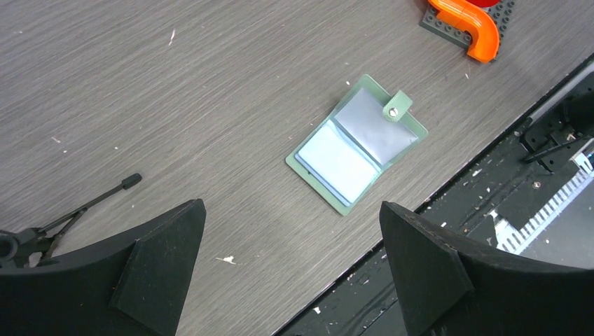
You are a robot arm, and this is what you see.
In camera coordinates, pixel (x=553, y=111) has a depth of 17 in.
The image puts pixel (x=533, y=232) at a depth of 16 in.
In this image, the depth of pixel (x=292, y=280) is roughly 14 in.
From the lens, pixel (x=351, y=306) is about 14 in away.
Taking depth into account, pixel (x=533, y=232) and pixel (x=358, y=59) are 13 in apart.
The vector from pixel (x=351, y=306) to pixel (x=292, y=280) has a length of 3 in.
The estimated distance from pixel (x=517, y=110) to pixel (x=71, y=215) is 23 in.
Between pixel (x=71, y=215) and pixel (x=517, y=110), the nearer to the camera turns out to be pixel (x=71, y=215).
